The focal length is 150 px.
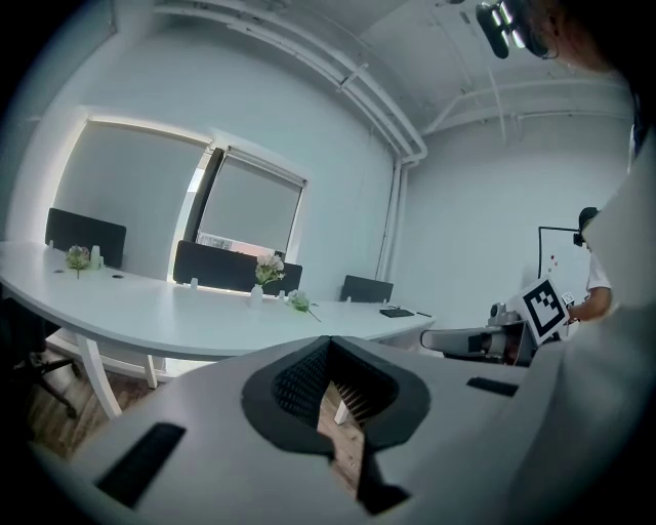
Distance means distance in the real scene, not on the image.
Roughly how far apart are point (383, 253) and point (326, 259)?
820 millimetres

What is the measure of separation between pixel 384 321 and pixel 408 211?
1.584 m

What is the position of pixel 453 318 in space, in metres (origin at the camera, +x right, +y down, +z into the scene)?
(1.320, 0.592, 1.309)

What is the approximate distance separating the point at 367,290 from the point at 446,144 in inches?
91.03

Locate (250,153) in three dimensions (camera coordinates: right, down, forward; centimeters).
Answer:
(-58.9, -83.3, 96.8)

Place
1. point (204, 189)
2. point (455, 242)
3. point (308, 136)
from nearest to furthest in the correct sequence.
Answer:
point (204, 189)
point (308, 136)
point (455, 242)

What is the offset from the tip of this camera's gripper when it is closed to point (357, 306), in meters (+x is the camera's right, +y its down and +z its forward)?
(0.255, 0.340, 1.228)

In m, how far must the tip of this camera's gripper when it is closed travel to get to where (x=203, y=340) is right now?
0.467

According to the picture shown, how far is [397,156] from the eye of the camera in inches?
70.46

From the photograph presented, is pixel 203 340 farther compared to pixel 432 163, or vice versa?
pixel 432 163

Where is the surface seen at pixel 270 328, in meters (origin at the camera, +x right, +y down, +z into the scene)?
(-0.228, 0.264, 0.564)

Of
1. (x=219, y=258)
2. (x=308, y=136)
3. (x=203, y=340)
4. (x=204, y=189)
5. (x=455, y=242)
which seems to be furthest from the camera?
(x=455, y=242)

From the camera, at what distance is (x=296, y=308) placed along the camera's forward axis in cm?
88.5

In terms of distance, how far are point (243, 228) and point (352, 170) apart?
3.793ft

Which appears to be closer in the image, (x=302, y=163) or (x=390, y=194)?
(x=302, y=163)

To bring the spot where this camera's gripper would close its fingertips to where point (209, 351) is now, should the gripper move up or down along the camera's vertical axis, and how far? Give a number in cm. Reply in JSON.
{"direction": "down", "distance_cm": 19.0}

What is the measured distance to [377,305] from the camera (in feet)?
5.189

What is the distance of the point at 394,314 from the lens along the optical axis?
1.204 meters

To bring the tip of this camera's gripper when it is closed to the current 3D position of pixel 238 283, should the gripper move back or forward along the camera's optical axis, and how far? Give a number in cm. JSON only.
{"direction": "forward", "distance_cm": 75.1}

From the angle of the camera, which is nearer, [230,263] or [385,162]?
[230,263]

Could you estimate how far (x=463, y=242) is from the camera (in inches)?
53.26

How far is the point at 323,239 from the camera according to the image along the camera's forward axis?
51.15 inches

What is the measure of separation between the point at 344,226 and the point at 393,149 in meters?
1.441

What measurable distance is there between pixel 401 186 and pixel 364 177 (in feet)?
2.355

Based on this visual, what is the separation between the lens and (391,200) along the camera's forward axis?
6.008 feet

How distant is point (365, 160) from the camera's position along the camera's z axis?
4.969ft

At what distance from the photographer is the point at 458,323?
1.255m
